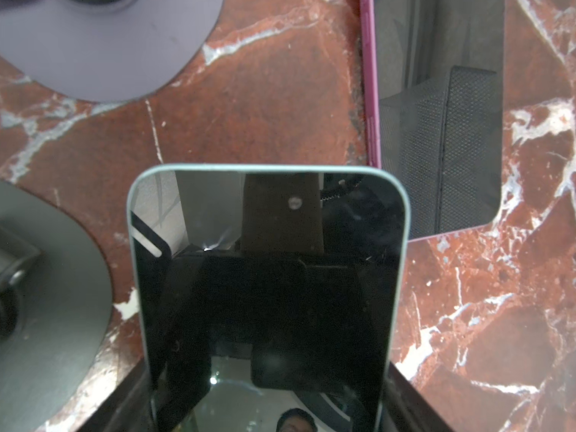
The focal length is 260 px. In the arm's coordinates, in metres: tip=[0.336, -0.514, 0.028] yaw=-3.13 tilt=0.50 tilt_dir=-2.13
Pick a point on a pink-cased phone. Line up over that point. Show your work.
Pink-cased phone: pixel (432, 89)
Where the gripper would land: (257, 342)
Gap right in the image ≈ 0.077 m
Gap up in the image ≈ 0.102 m
Image right, in the arm's axes = (cos(yaw), sin(yaw)) = (cos(-3.13), sin(-3.13)) = (-1.000, -0.012)
Image up, in the arm's axes = (-sin(yaw), cos(yaw)) = (0.012, -1.000)
Move = gap right · image right + gap up · image up = 0.077 · (-1.000, -0.012) + 0.102 · (0.012, -1.000) = (-0.076, -0.103) m
Goal = tip + move = (0.336, -0.514) + (-0.076, -0.103) = (0.260, -0.617) m
Length of the move = √((-0.076)² + (-0.103)²) = 0.128 m
Lined up before the move (within 0.02 m)? 0.128 ≥ 0.02, so no
